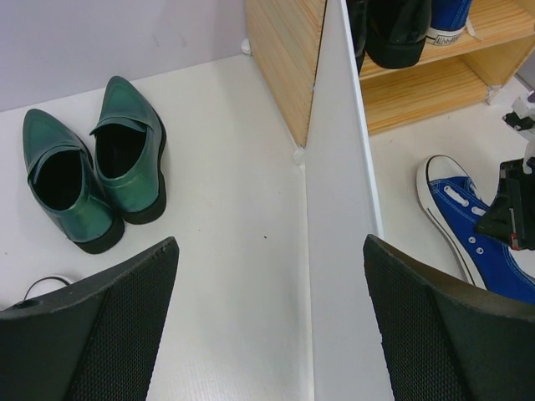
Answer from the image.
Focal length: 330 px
> Project the fingertip-to-blue canvas sneaker at x=450, y=200 vector onto the approach axis: how long is it?
approx. 231 millimetres
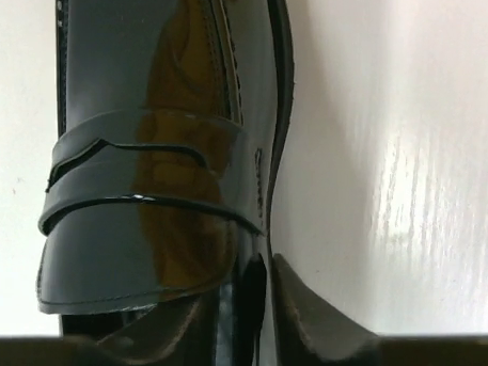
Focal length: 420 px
> Project the fingertip-to-glossy black leather dress shoe at x=173, y=46 vector onto the approach axis: how long is it?
approx. 37 millimetres
